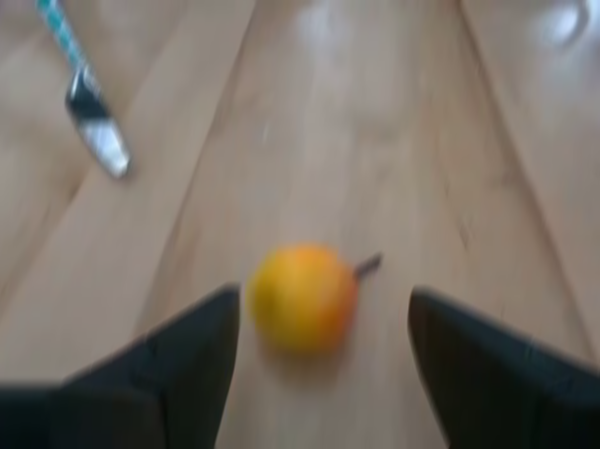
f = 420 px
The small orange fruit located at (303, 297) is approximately 1.3 inches in width.
